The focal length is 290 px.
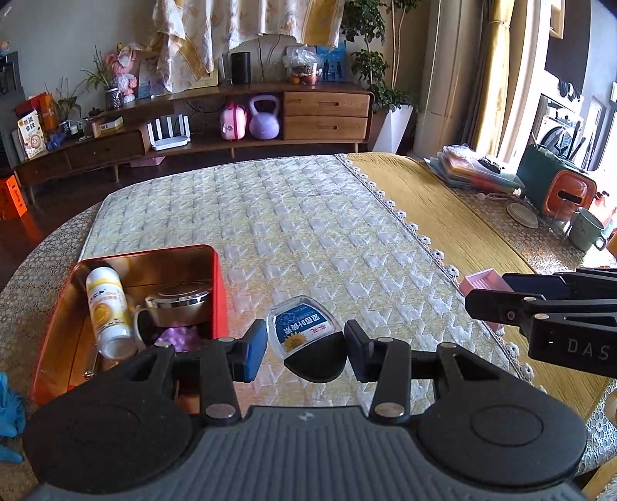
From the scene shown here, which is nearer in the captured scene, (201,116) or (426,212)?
(426,212)

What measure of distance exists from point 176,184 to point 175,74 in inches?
54.77

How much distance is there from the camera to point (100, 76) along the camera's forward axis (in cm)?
116.7

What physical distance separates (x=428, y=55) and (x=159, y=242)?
1.86m

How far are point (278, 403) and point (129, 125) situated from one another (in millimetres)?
1786

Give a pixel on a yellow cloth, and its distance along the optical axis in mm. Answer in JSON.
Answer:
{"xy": [443, 215], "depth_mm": 467}

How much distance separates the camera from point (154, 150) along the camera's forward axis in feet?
4.93

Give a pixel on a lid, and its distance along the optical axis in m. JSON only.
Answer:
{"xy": [521, 214], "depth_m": 0.490}

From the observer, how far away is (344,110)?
1494 mm

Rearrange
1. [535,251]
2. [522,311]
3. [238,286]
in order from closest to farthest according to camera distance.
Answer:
1. [522,311]
2. [238,286]
3. [535,251]

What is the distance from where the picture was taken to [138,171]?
1.61m

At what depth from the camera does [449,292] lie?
0.33m

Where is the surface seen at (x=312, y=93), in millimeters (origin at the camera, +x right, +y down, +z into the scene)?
(37, -900, 1413)

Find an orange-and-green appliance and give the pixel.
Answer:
(558,189)

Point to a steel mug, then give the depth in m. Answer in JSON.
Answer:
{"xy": [179, 304], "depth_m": 0.230}

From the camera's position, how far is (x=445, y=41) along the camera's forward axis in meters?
1.20

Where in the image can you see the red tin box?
(58, 327)

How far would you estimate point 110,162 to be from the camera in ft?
4.61

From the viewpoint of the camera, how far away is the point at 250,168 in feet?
1.85

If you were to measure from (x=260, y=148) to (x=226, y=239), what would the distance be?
4.699 feet

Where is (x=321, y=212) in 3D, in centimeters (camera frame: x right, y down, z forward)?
(2.6, -6.9, 45.0)

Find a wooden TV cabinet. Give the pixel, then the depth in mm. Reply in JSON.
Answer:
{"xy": [326, 104], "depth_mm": 1462}

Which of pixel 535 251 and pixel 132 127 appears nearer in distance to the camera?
pixel 535 251
